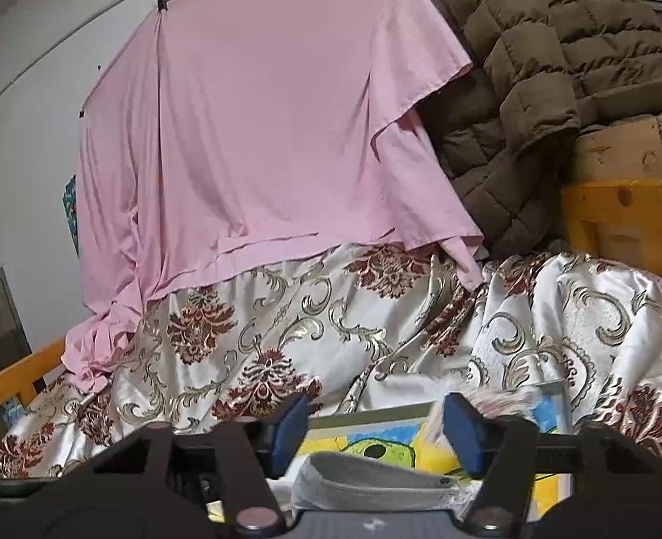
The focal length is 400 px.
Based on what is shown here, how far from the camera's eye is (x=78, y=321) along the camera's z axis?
4.061 feet

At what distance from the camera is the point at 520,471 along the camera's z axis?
0.207ft

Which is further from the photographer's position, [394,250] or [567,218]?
[394,250]

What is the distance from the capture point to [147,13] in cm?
106.6

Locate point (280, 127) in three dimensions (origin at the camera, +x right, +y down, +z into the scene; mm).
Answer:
(-137, -369, 1002)

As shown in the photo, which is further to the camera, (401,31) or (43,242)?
(43,242)

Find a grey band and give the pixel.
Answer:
[371,475]

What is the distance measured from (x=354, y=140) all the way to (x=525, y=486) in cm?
100.1

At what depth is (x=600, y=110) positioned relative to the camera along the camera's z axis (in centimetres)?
46.2

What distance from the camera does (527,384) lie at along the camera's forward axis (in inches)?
13.61

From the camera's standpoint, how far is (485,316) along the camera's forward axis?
0.50 m

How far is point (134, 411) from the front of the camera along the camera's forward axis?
21.40 inches

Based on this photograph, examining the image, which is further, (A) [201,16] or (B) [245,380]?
(A) [201,16]

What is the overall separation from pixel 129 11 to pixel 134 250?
86.5cm

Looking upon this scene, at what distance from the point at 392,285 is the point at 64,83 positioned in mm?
1420

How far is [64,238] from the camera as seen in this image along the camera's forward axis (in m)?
1.22

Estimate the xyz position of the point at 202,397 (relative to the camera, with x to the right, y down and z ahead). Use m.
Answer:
(-0.196, 0.186, 0.558)

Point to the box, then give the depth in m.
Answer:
[371, 413], 0.399 m

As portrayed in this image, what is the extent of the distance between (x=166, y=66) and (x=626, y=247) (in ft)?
4.04

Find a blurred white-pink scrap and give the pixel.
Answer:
(506,397)
